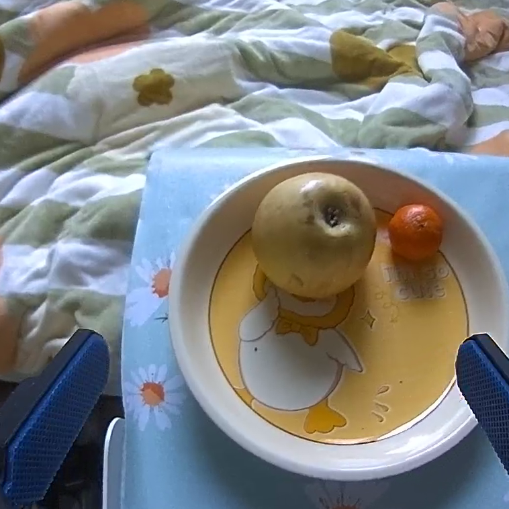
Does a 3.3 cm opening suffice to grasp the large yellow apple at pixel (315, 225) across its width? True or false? false
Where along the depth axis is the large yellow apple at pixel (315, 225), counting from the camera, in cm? Looks like 21.1 cm.
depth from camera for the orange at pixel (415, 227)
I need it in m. About 0.250 m from the camera.
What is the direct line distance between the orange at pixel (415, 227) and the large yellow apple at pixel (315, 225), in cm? roughly 7.7 cm
